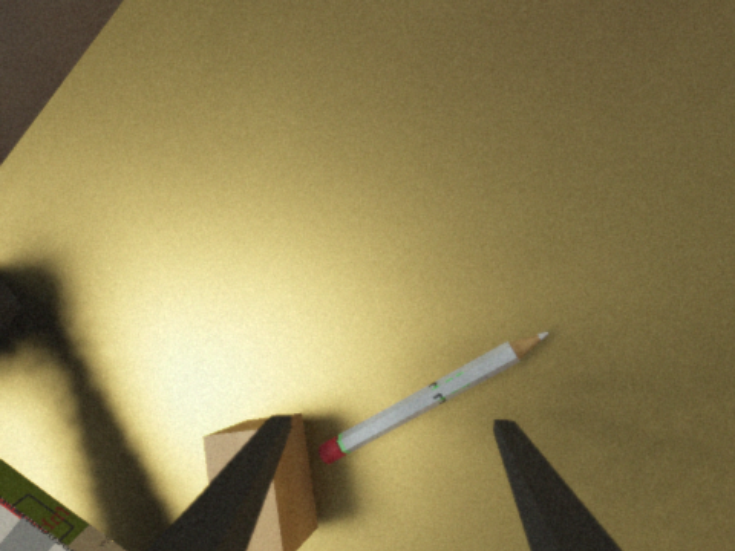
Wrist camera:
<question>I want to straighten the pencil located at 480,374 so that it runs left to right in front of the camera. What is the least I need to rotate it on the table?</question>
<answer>30 degrees</answer>
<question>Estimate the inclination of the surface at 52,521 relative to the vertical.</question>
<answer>0 degrees</answer>
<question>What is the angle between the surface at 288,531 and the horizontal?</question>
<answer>89 degrees</answer>
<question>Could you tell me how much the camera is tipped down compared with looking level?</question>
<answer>71 degrees</answer>
